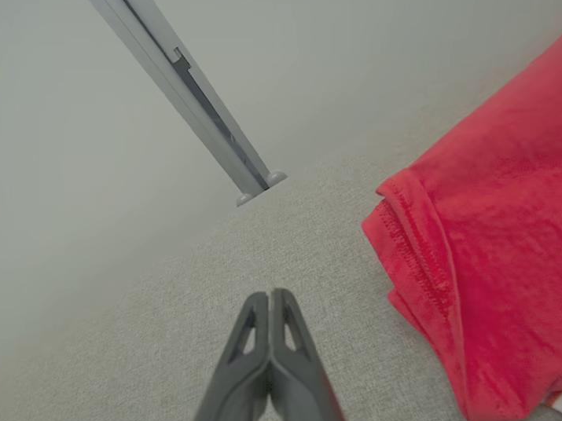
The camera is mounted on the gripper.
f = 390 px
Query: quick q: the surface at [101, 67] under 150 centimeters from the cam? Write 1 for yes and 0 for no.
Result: 1
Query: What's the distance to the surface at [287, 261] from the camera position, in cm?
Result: I'd estimate 30.9 centimeters.
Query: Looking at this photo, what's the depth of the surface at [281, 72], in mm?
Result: Approximately 660 millimeters.
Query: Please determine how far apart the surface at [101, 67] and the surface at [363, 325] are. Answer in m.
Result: I'd say 0.598 meters.
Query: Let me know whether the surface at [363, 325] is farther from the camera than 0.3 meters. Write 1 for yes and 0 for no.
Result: 0
